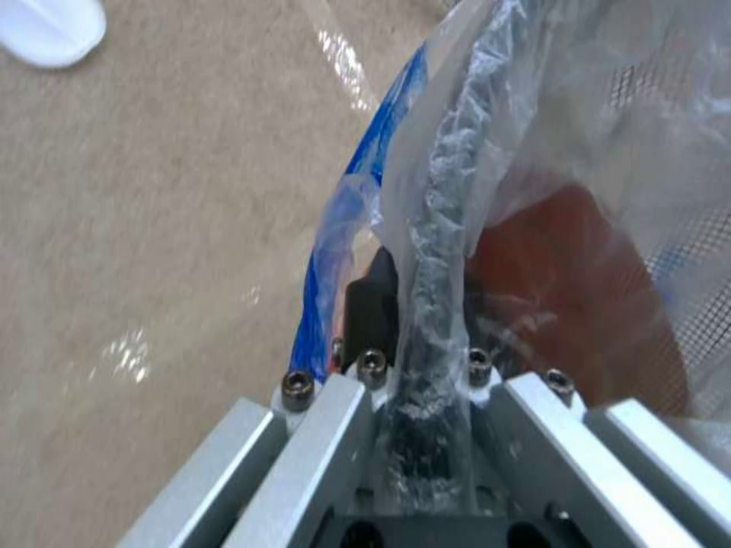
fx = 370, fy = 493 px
(1) hey which is further back, the surface at 132,379 or the surface at 330,288
Solution: surface at 132,379
(2) Tell me how far into the scene the surface at 90,406 sits, measured from the camera. (Unit: centimeters) Leave out the unit.
Solution: 36.3
(3) what depth is the surface at 215,256 at
(Unit: centimeters) Leave out the unit.
Solution: 43.4
(4) depth from camera for the surface at 85,262
(Unit: centimeters) Leave out the unit.
Solution: 39.8
(5) Estimate the camera's range to the surface at 124,97. (Unit: centimeters) Leave out the unit.
Solution: 46.2
(6) How far away does the surface at 75,133 sit from the point where this was shot? (Unit: centimeters) Leave out the unit.
Solution: 43.4
